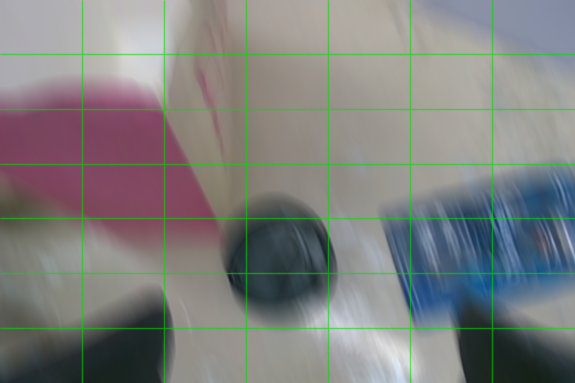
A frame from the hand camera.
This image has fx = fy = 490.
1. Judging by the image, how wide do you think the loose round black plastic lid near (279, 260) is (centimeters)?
9.2
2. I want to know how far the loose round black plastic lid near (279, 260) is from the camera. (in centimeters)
42.9
